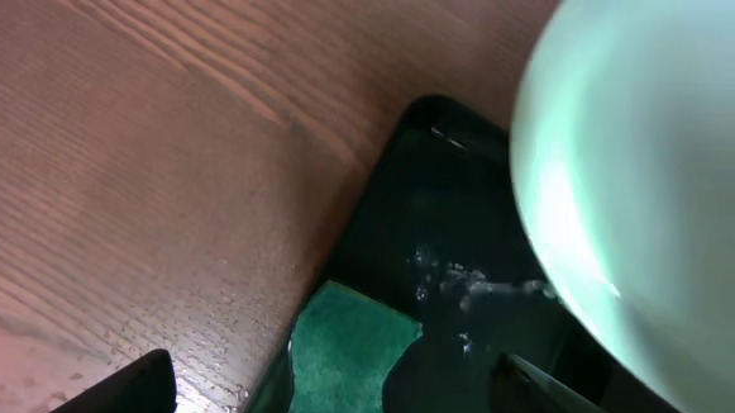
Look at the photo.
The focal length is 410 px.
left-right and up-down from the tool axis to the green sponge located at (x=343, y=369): right 1 cm, down 10 cm
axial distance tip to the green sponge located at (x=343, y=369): 10 cm
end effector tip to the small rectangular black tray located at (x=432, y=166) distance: 21 cm
